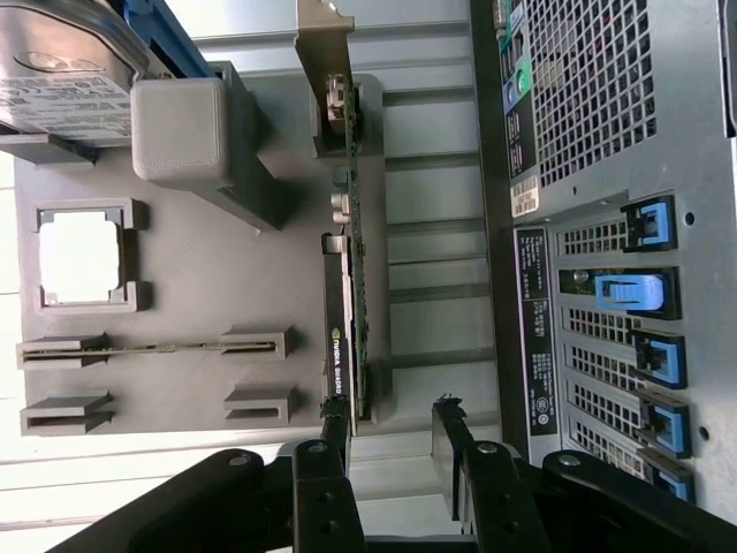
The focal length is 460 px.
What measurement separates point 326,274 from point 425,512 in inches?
6.80

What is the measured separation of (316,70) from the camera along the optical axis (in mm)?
181

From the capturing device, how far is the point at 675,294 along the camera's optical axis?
13.0 centimetres

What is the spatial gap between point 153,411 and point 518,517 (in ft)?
0.815

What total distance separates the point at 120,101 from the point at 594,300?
0.232 meters

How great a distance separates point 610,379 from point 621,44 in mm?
138

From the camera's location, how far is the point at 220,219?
10.52 inches

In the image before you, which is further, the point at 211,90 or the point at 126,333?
the point at 126,333

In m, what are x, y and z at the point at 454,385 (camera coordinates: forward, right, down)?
(0.277, 0.053, 0.063)

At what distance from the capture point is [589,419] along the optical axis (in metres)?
0.228

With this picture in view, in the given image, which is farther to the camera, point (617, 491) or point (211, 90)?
point (211, 90)

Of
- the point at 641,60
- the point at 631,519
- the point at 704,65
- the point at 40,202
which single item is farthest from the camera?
the point at 40,202

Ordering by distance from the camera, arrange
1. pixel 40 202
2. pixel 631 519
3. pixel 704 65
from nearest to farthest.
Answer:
pixel 631 519 → pixel 704 65 → pixel 40 202

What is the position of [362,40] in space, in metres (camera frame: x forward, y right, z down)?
(0.273, -0.003, -0.146)

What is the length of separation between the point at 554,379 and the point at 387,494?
0.122 metres

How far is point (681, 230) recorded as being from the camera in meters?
0.126

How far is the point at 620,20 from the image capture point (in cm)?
14.7

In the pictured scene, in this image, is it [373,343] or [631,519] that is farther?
[373,343]

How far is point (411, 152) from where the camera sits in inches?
10.80

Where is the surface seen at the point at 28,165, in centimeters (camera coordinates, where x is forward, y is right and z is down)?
(26.4, -20.0, -6.9)

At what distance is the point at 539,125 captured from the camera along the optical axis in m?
0.215

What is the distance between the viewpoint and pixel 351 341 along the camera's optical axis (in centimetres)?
19.7

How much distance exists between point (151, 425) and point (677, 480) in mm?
260
